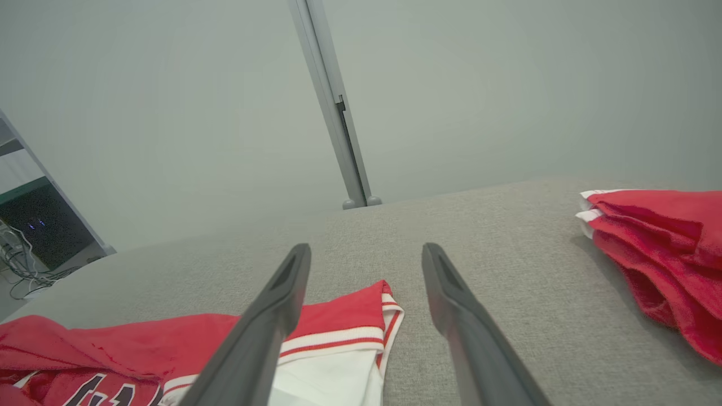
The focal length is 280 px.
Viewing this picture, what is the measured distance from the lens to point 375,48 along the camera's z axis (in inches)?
23.30

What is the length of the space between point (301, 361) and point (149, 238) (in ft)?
3.559

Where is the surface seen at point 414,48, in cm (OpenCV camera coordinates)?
(11.7, -36.7, 57.8)

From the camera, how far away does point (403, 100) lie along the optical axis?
63.2 cm

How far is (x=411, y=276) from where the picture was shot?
10.21 inches

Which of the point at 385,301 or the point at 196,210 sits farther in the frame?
the point at 196,210

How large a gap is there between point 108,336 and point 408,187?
642 millimetres

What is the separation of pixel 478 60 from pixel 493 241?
18.52 inches

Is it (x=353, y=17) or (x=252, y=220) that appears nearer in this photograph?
(x=353, y=17)

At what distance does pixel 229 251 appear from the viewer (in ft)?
1.333

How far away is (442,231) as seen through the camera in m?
0.313

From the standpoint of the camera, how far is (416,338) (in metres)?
0.202

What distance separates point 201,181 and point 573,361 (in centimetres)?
93.5

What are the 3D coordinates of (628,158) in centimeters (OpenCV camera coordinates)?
(60.4, -14.6, 59.6)

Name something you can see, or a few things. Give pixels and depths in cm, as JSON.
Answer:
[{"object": "grey upright post", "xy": [333, 113], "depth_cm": 68.2}]

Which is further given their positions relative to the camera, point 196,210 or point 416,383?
point 196,210

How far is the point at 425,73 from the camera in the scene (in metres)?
0.597

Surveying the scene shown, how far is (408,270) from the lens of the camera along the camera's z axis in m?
0.266
